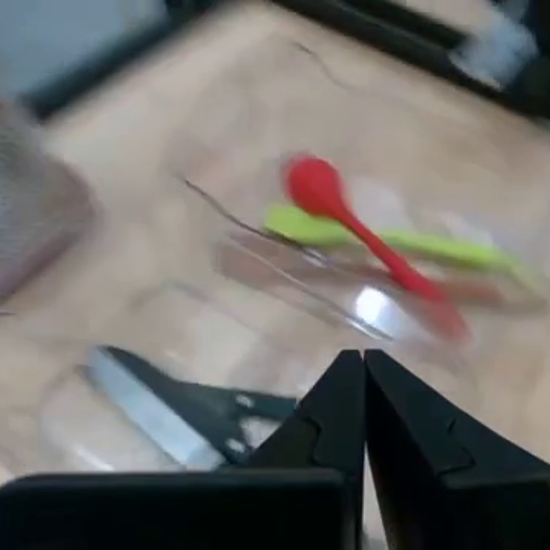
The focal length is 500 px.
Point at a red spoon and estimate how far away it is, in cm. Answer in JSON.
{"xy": [313, 182], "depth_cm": 41.2}
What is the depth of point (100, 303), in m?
0.375
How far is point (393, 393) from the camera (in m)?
0.083
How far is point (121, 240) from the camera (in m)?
0.407
